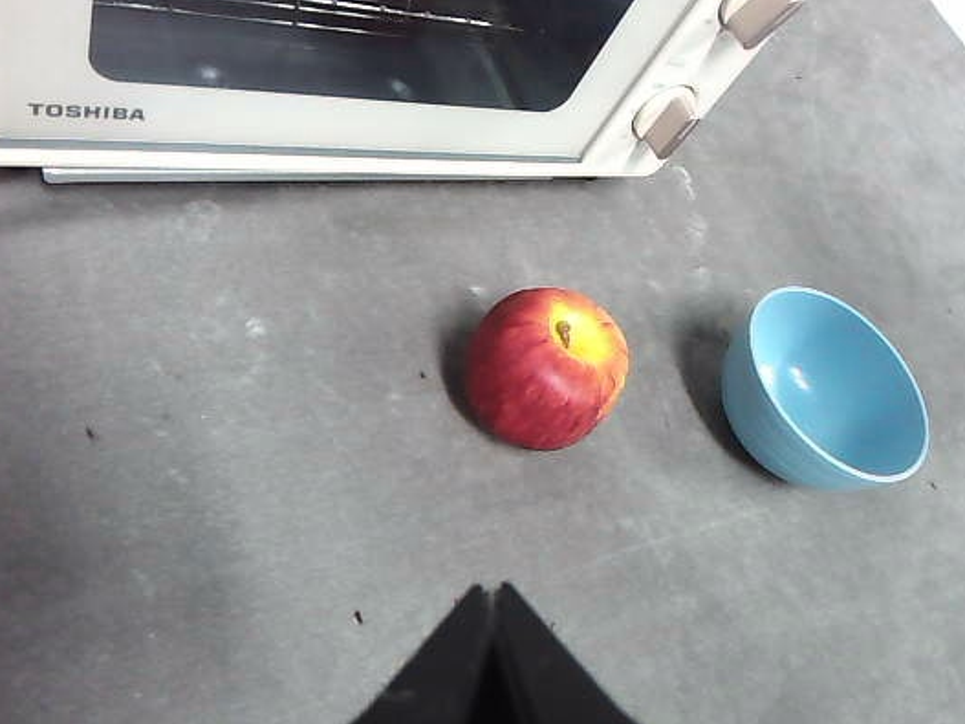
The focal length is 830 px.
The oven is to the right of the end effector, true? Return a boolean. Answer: False
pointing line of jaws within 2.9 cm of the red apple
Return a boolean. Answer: False
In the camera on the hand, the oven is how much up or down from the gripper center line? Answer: 8.5 cm up
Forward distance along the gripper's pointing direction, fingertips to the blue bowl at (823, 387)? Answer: 38.0 cm
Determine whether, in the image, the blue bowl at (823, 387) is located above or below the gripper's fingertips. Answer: Above
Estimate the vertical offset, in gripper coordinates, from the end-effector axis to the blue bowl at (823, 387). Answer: 9.8 cm down
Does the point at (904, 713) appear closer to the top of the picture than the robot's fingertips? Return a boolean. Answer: False
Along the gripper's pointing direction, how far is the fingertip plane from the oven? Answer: 27.9 cm
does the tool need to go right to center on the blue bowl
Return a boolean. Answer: True
